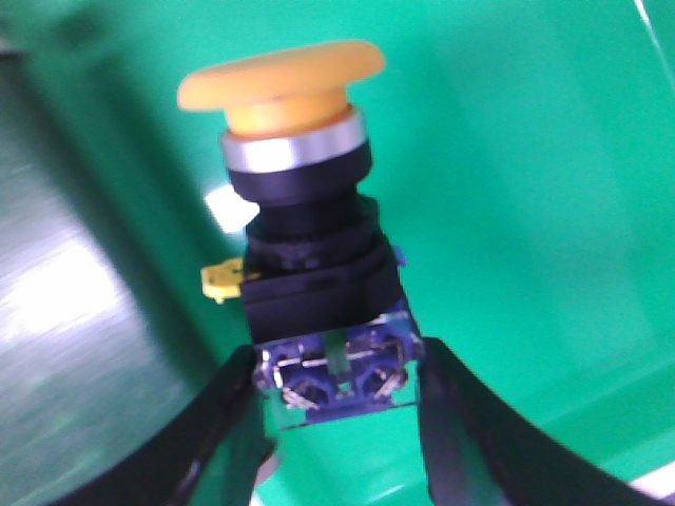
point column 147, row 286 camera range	6.4 inches.
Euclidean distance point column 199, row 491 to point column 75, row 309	4.4 inches.
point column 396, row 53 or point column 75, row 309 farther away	Point column 396, row 53.
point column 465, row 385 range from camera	3.6 inches.
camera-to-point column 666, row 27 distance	8.3 inches.
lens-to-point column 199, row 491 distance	2.5 inches.
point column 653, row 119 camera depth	8.7 inches.
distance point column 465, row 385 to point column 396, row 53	6.2 inches.
